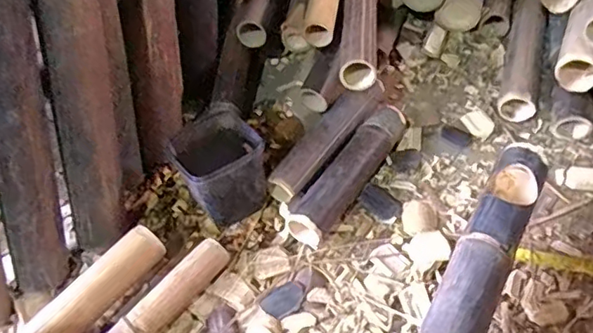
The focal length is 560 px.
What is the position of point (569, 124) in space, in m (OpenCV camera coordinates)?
(0.417, -0.064, 0.850)

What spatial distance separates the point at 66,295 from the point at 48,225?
97 millimetres

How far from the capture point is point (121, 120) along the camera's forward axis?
2.586 ft

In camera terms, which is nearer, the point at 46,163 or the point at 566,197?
the point at 46,163

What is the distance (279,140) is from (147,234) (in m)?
0.289

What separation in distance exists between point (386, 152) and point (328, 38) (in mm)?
193

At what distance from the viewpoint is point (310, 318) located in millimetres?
709

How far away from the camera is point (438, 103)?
0.931 m

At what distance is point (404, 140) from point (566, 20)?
329 mm

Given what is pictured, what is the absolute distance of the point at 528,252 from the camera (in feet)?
2.445

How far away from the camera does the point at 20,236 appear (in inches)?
27.74

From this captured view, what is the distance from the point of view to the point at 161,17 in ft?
2.578

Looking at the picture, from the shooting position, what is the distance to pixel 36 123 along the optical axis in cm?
66.9

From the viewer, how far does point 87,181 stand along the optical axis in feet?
2.437

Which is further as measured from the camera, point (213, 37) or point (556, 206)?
point (213, 37)

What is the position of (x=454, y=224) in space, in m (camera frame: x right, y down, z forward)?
(0.219, 0.080, 0.769)

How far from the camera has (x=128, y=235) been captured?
2.405 ft

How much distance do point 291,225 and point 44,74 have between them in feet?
1.181

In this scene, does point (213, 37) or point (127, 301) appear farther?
point (213, 37)

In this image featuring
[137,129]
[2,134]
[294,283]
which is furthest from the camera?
[137,129]

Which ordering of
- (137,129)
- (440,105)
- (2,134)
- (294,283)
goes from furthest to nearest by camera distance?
(440,105) > (137,129) > (294,283) > (2,134)

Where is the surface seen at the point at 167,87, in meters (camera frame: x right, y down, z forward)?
(-0.197, -0.121, 0.848)

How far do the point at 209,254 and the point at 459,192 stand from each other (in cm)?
37.1
